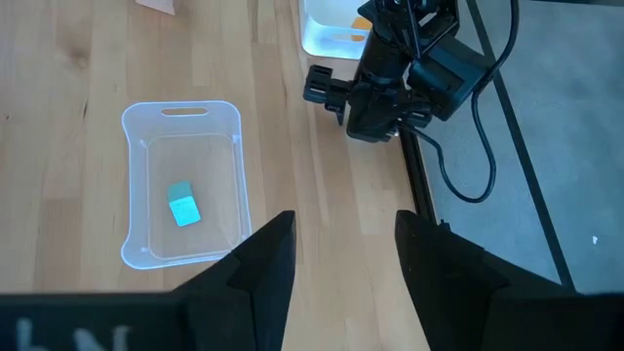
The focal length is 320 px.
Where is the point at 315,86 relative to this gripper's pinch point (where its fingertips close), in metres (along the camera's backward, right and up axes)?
(-0.318, -0.006, 0.137)

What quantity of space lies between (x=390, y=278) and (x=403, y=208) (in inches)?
4.44

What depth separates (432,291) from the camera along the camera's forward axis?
79 millimetres

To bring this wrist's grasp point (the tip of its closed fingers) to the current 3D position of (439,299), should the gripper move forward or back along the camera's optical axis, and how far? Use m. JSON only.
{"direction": "back", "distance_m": 0.033}

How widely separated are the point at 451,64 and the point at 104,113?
0.45 meters

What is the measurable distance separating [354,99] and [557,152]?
1.96m

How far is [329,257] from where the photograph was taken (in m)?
0.46

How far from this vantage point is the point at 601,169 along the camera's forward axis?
6.064ft

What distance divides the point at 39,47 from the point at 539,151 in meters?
2.14

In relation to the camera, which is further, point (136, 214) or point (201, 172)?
point (201, 172)

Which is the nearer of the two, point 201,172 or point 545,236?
point 201,172

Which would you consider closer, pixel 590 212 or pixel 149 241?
pixel 149 241

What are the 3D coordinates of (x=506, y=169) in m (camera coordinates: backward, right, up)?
(-1.646, 1.026, 0.022)

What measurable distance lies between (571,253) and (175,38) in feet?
6.68

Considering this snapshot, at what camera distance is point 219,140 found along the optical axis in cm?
47.1

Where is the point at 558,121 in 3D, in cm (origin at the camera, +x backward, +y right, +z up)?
(-187.3, 148.3, 31.3)

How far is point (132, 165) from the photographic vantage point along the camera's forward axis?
0.40 metres

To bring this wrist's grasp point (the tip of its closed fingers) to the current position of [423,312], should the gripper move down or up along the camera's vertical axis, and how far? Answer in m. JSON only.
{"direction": "down", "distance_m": 0.019}

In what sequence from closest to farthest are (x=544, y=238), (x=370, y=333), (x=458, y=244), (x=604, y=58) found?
1. (x=458, y=244)
2. (x=370, y=333)
3. (x=544, y=238)
4. (x=604, y=58)

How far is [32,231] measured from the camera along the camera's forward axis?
1.256ft

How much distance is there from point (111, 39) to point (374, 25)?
39.9cm

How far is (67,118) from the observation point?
16.85 inches

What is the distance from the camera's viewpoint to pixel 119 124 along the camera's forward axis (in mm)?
442

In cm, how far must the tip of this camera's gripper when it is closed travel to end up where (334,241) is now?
37.3

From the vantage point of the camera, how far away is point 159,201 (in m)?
0.43

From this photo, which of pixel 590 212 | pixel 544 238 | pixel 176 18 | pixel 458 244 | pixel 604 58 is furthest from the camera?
pixel 604 58

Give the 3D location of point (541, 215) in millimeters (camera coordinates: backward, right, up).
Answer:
(-1631, 1204, -223)
